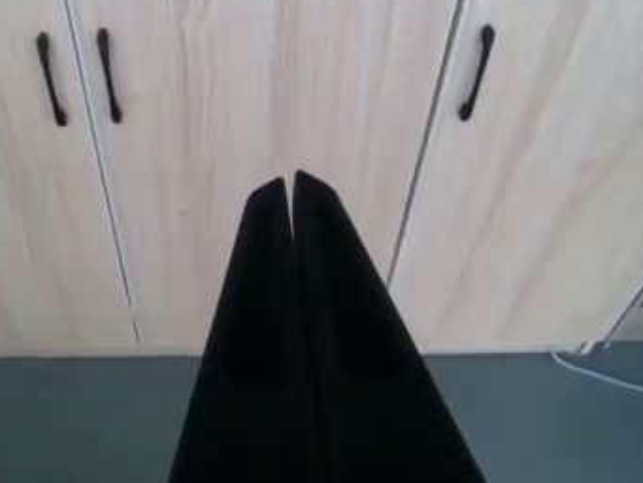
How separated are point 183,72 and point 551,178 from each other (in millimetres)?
584

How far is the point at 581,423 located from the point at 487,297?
0.318 m

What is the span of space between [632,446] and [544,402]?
170mm

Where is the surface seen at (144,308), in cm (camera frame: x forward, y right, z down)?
(114.5, -33.6, 12.9)

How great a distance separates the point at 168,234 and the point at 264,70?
34.8cm

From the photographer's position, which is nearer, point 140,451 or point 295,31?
point 295,31

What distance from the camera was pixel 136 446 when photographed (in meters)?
1.108

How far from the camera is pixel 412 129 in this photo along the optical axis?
2.878ft

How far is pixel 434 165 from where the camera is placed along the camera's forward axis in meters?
0.940

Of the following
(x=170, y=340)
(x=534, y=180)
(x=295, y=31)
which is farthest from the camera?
(x=170, y=340)

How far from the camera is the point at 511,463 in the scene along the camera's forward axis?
1225 mm

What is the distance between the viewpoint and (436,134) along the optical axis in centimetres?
89.3

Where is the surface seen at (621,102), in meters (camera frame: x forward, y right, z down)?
(0.890, 0.406, -0.190)

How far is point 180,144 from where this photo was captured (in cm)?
84.7

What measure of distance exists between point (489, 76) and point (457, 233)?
1.038ft

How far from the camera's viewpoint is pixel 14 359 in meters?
1.183

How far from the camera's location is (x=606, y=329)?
1.372m

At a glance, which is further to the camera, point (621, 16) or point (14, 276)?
point (14, 276)

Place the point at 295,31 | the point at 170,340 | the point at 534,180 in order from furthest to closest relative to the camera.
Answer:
the point at 170,340 → the point at 534,180 → the point at 295,31

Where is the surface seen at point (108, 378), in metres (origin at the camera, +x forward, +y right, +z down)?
(1.177, -0.418, 0.271)

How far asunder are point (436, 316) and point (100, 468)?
70.0 centimetres

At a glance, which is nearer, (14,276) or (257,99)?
(257,99)

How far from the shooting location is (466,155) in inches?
36.78
